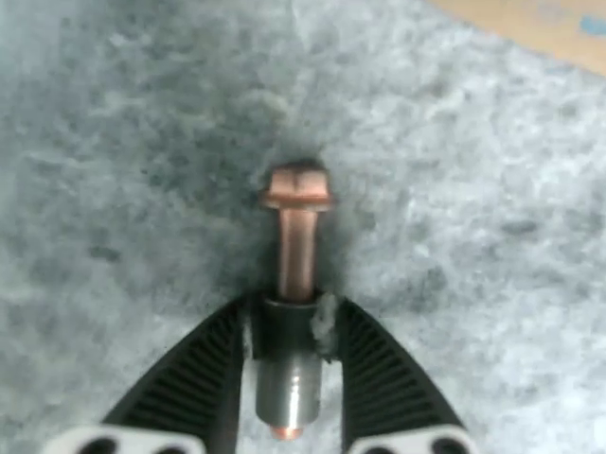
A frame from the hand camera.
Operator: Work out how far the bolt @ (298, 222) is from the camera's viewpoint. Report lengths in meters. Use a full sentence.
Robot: Seen from the camera, the bolt @ (298, 222) lies at a depth of 0.100 metres.
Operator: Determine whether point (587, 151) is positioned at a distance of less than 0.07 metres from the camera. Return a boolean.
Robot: False
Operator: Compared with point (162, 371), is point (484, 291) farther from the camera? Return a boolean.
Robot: True
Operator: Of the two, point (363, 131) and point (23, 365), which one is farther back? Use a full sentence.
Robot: When point (363, 131) and point (23, 365) are compared by camera distance, the farther is point (23, 365).
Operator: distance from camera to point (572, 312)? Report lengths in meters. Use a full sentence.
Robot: The camera sees point (572, 312) at a depth of 0.112 metres.
